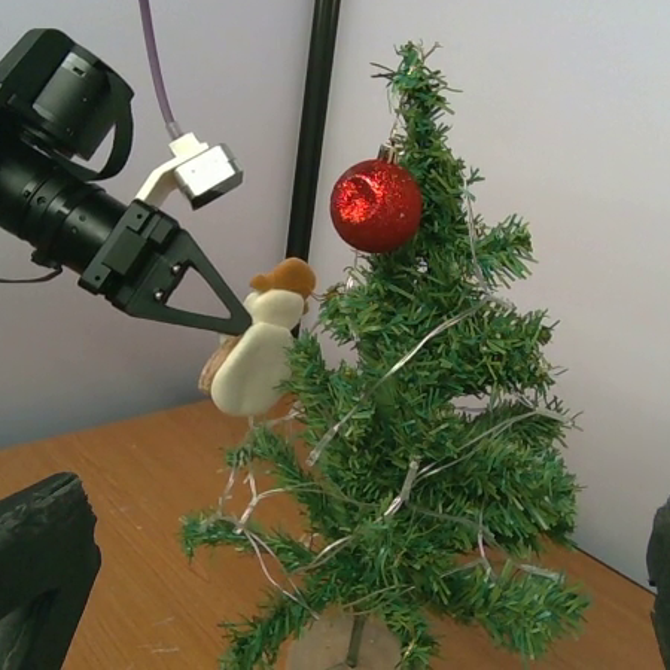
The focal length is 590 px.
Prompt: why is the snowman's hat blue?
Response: the snowman's hat isn't blue, it's an orange-brown color.

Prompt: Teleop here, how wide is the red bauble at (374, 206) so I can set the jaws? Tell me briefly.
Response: The red bauble at (374, 206) is roughly 1.8 in across.

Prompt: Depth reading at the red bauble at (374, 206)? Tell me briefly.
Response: The distance from the camera to the red bauble at (374, 206) is 11.5 in.

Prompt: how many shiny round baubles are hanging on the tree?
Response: one

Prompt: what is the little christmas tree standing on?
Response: a brown wooden table

